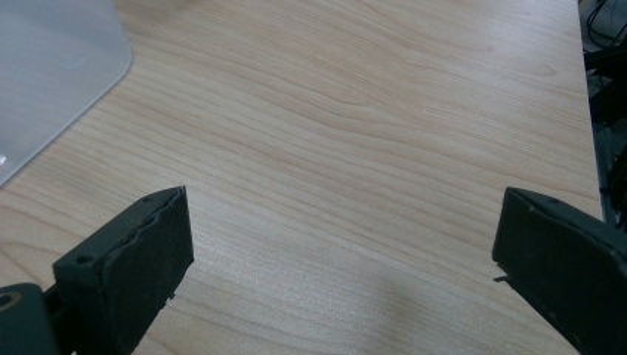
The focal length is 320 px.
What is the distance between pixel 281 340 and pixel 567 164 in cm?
17.1

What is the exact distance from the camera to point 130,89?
159 mm

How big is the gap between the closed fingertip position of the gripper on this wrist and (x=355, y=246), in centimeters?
3.1

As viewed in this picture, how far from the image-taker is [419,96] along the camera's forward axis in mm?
183

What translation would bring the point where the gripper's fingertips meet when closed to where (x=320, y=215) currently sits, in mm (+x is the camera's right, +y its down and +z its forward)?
(-6, 10, 25)

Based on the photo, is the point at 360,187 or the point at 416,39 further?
the point at 416,39

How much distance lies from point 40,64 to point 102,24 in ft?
0.12

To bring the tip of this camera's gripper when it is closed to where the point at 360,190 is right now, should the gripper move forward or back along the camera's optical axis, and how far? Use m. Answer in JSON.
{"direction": "forward", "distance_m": 0.034}

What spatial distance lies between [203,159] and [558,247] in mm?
129

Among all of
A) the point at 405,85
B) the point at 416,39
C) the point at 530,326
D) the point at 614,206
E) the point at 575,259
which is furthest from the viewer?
the point at 614,206

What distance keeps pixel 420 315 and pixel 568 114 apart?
0.16 metres

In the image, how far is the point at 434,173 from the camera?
15.6 cm

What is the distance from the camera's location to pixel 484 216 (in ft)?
0.48

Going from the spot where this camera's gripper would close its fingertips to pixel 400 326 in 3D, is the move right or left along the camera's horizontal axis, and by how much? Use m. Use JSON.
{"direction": "right", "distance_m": 0.023}

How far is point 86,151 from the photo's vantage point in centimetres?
13.8

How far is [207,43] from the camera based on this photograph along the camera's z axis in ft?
0.60

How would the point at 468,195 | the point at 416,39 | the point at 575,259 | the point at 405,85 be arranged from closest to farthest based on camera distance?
the point at 575,259
the point at 468,195
the point at 405,85
the point at 416,39

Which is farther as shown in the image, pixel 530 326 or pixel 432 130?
pixel 432 130

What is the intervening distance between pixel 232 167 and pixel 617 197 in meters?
1.37

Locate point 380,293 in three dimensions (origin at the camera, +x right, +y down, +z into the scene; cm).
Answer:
(2.6, 4.5, 12.4)

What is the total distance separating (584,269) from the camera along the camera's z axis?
0.07 m

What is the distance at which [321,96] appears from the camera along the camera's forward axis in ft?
0.57

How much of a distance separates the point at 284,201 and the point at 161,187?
0.05m

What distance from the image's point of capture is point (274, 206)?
137 millimetres

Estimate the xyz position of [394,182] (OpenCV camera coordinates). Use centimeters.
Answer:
(3.8, 0.3, 15.1)

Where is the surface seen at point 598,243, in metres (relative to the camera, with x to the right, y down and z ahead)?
(0.056, 0.013, 0.062)
